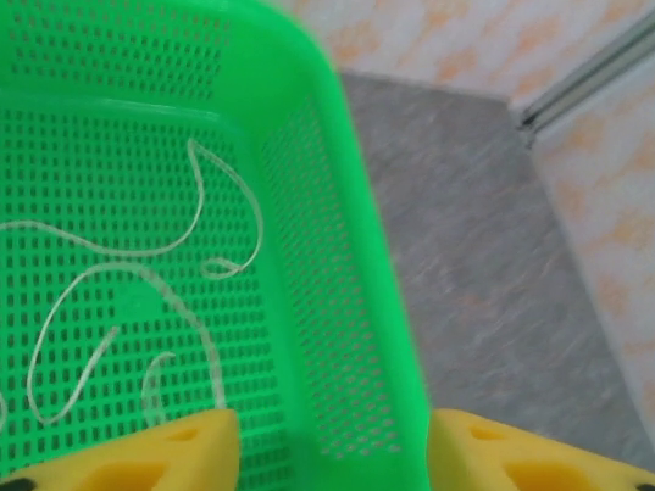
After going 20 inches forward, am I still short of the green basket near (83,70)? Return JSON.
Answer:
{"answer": false}
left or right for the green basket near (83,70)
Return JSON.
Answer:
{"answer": "left"}
